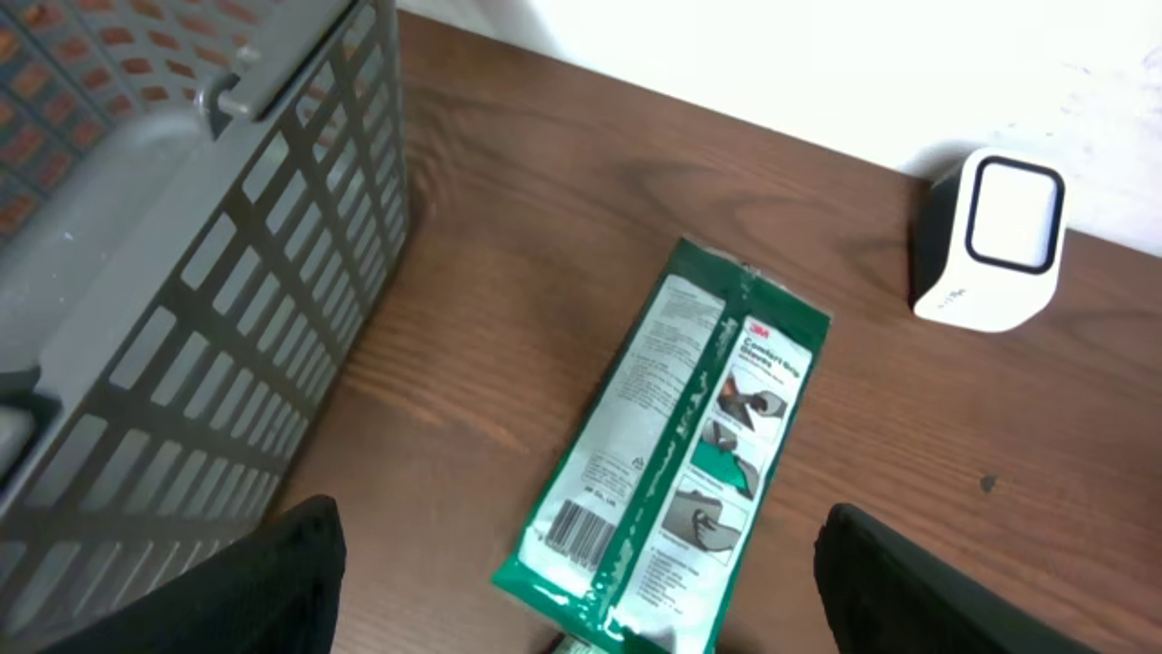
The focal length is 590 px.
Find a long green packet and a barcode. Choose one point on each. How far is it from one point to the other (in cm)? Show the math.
Long green packet: pixel (623, 562), depth ~ 36.1 cm
Barcode: pixel (578, 536), depth ~ 36.3 cm
Difference in the image plane ~ 3.2 cm
Depth difference = 36.3 - 36.1 = 0.2 cm
Total distance = sqrt(difference in the image plane**2 + depth difference**2) = sqrt(3.2**2 + 0.2**2) = 3.2 cm
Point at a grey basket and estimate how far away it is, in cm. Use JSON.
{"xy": [187, 338], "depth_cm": 19.3}
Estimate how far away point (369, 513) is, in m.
0.386
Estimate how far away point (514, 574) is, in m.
0.351
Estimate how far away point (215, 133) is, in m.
0.166
